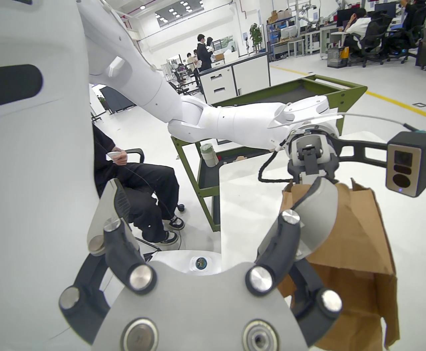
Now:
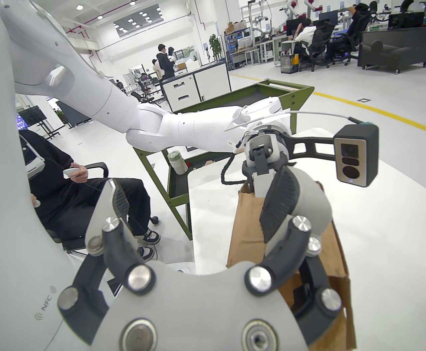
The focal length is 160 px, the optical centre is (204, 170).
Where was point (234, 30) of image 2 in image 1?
[278, 19]
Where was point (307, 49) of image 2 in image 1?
[359, 42]
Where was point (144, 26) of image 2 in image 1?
[184, 16]
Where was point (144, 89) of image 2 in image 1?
[180, 80]
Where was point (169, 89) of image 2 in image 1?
[206, 81]
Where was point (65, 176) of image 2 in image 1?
[107, 158]
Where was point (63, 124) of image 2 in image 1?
[104, 110]
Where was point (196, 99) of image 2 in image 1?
[232, 92]
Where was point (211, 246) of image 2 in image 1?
[238, 240]
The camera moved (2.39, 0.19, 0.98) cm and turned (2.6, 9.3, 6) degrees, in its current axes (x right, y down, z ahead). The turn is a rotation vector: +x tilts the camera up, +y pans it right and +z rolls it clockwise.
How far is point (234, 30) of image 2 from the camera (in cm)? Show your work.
Same point in image 1: (278, 19)
Lens distortion: too large to triangulate
Depth by eye ≈ 496.1 cm
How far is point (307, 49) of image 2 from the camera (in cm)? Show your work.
Same point in image 1: (359, 42)
Lens distortion: too large to triangulate
Depth by eye ≈ 357.1 cm
